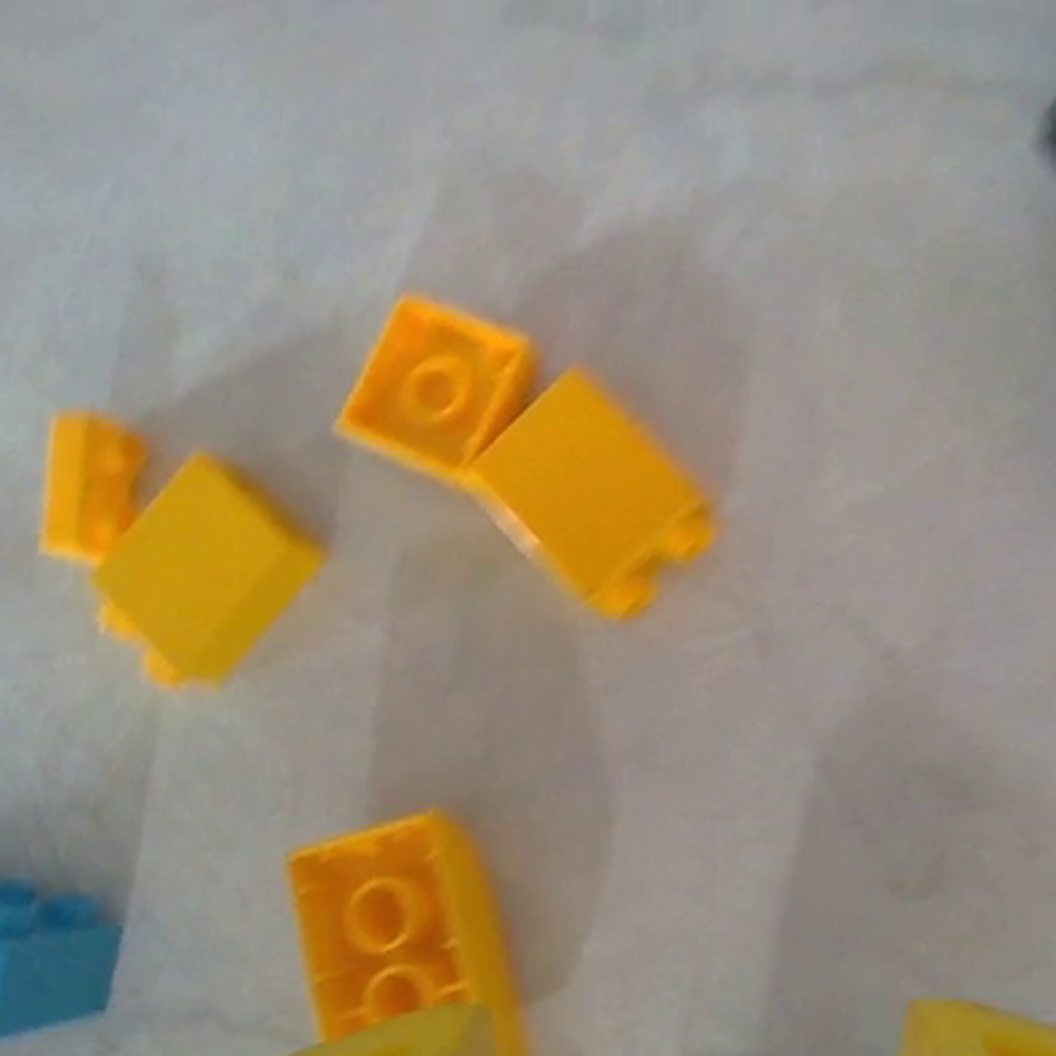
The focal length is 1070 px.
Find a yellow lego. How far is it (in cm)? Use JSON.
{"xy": [397, 910], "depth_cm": 20.0}
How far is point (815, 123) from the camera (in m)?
0.223
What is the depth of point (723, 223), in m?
0.224
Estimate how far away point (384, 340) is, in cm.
22.1
